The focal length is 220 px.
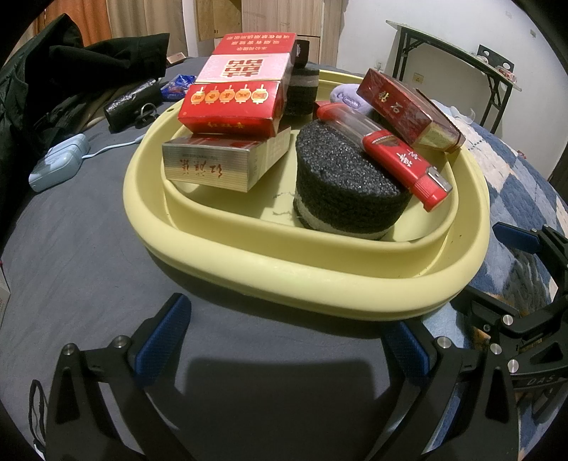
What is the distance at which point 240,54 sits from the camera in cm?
9.8

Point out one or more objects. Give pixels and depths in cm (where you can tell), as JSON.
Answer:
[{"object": "grey sheet", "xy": [89, 248]}, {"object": "silver pack", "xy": [217, 163], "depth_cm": 9.6}]

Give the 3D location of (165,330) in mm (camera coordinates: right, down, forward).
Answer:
(-49, 40, 75)

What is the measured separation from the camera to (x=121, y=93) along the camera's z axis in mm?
196

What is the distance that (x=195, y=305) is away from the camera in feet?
0.337

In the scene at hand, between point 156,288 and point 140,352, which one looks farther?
point 156,288

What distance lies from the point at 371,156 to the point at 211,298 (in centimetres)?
10.5

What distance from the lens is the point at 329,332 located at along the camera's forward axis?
0.098 m

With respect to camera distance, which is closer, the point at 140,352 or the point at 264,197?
the point at 140,352

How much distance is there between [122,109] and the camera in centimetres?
18.7

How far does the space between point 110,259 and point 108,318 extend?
0.041 meters

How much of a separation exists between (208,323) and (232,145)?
0.087 meters

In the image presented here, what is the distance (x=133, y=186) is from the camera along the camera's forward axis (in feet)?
0.324

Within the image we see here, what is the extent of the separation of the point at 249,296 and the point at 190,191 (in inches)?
3.25

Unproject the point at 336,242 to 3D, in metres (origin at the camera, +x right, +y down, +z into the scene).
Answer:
(0.021, 0.003, 0.083)

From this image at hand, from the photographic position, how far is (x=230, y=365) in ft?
0.286

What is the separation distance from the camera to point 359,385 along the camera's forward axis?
0.081 m

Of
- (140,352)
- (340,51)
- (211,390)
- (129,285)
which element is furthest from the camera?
(340,51)
